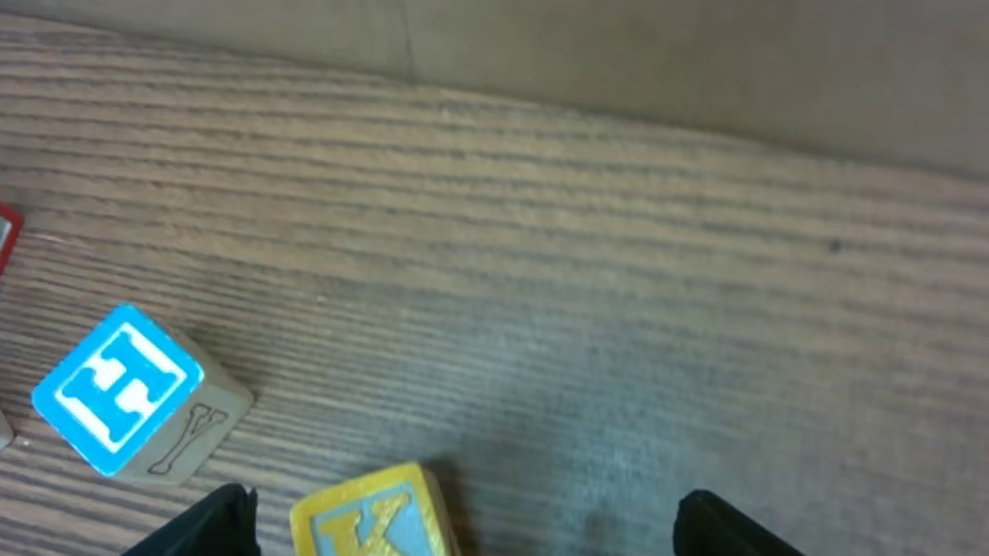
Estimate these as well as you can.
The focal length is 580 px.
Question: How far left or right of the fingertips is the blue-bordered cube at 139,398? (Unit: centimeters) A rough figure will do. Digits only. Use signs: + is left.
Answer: 8

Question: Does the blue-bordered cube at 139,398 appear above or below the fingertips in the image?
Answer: above

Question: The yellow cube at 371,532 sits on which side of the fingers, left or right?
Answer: left

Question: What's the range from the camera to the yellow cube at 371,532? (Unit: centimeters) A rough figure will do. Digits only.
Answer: 12

